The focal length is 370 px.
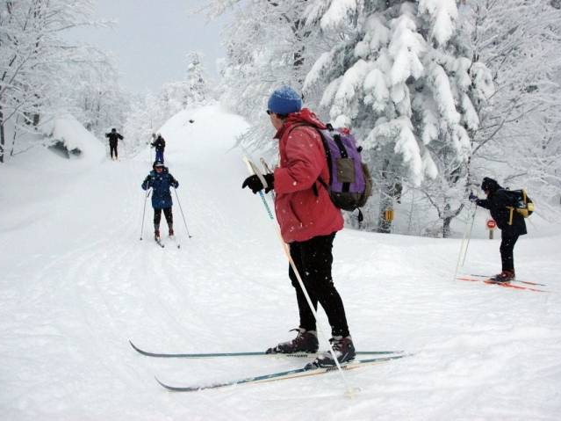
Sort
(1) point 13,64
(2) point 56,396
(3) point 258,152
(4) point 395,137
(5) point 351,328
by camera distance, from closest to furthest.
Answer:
(2) point 56,396 → (5) point 351,328 → (4) point 395,137 → (1) point 13,64 → (3) point 258,152

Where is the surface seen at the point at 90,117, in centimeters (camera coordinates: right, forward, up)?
(-2234, 4328, 1097)

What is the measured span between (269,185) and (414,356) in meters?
1.95

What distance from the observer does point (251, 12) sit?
1382 centimetres

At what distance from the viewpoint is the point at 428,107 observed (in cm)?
1024

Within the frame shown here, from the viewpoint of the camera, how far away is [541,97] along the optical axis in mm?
11389

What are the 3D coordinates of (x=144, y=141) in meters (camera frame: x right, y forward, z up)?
(-22.95, 61.93, 11.55)

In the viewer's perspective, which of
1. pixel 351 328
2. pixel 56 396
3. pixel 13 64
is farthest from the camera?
pixel 13 64

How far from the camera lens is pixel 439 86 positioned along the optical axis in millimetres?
9503

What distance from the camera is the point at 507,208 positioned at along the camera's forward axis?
6819 millimetres

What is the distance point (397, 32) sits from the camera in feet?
30.2

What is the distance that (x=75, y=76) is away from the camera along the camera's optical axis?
68.7ft

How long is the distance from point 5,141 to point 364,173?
19276 mm

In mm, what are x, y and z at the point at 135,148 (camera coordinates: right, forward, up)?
(-25946, 65779, 11010)

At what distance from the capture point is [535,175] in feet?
38.9

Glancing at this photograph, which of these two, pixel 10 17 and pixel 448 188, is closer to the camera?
pixel 448 188

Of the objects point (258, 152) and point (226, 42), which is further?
point (258, 152)

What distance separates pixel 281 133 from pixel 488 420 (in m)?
2.36

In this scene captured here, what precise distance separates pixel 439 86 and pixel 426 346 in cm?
805

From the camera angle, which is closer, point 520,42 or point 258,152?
point 520,42

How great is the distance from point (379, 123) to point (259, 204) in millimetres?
6162

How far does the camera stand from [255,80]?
1422 centimetres

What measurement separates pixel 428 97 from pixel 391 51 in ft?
6.63
